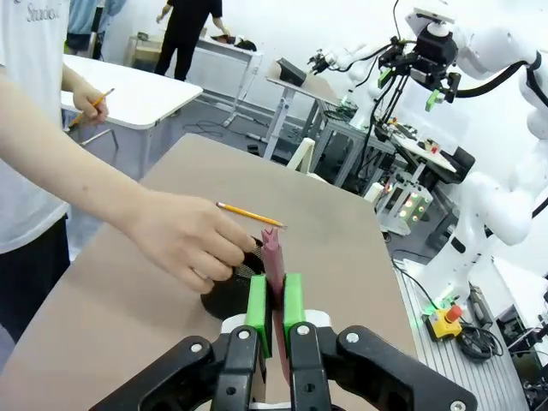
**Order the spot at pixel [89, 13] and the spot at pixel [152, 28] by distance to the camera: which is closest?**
the spot at pixel [89, 13]

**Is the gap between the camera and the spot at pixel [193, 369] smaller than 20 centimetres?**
yes

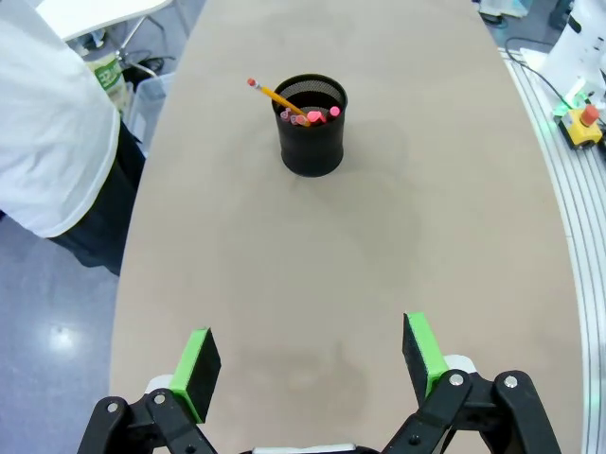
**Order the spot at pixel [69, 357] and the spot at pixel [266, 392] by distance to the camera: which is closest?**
the spot at pixel [266, 392]

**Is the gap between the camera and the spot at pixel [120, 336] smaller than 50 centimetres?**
yes

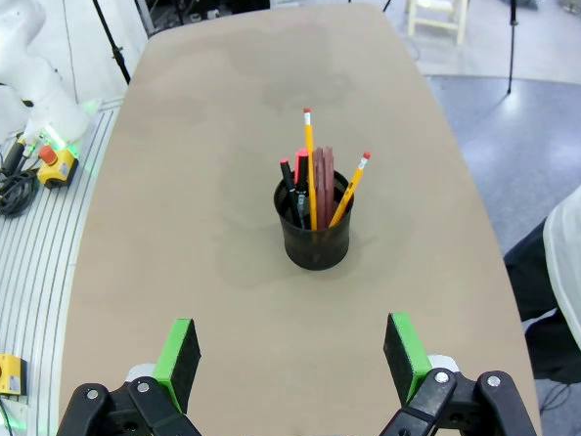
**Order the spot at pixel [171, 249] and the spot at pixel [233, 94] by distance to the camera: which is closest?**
the spot at pixel [171, 249]

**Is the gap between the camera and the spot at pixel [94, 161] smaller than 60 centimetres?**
no

